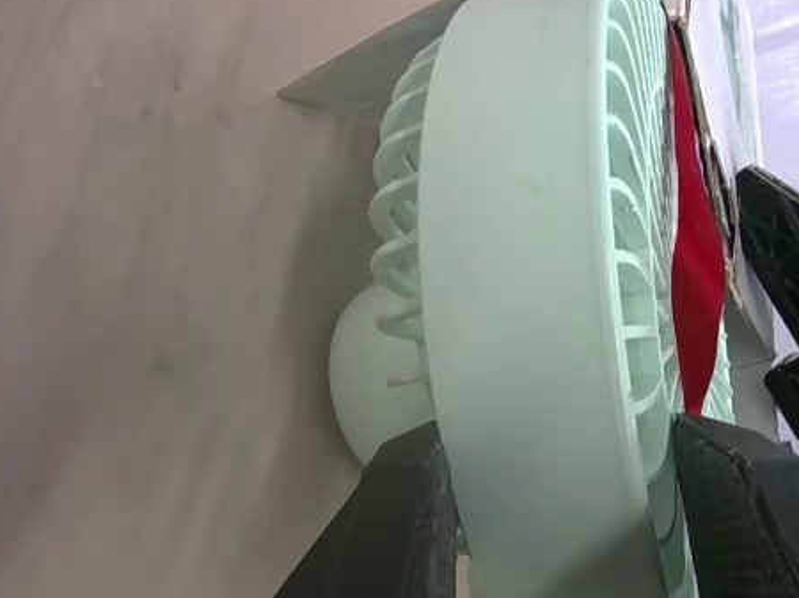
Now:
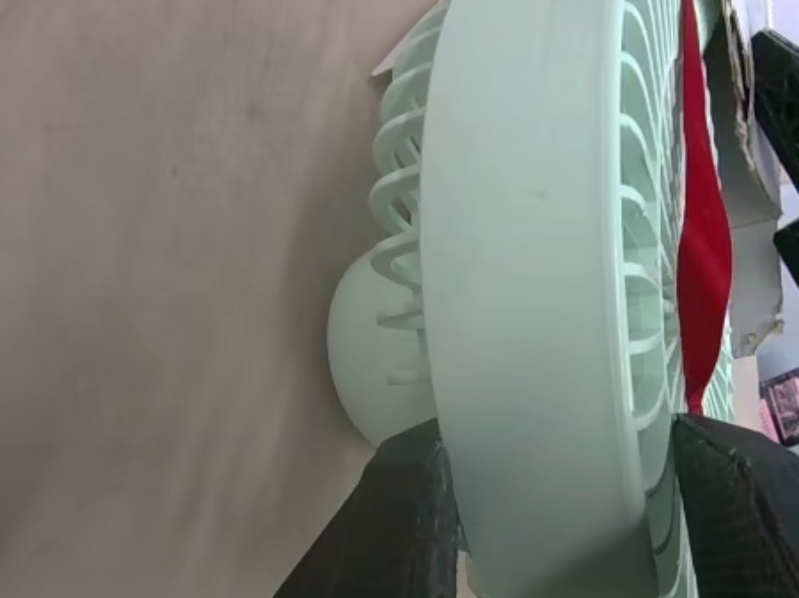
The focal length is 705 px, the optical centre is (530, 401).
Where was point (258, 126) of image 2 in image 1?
[166, 361]
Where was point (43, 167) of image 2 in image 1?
out of view
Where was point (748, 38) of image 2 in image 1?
[731, 173]
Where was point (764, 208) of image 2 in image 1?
[757, 349]
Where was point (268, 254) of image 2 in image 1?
[177, 518]
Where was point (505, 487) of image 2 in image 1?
moved
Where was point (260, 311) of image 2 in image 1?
[163, 596]
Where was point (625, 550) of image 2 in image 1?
moved
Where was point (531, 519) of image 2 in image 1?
moved
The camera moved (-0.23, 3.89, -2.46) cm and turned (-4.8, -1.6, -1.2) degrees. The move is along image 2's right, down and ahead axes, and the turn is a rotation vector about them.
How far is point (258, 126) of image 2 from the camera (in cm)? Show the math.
Match in image 1: (166, 361)
Lens distortion: small
With the camera's turn undone = (166, 361) rotated by (4.8, 1.6, 1.2) degrees = (189, 295)
Parallax in y = 295 - 126 = 169 px
Pixels from centre = 295 - 401 = -106 px
Depth = (focal length * move down - pixels from centre * move ahead) / parallax = (705 * 3.89 - (-106) * (-2.46)) / 169 = (2742.45 - 260.76) / 169 = 2481.69 / 169 = 14.7 cm
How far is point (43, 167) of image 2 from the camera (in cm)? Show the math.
Match in image 1: out of view, so can't triangulate
Estimated depth: about 10.5 cm
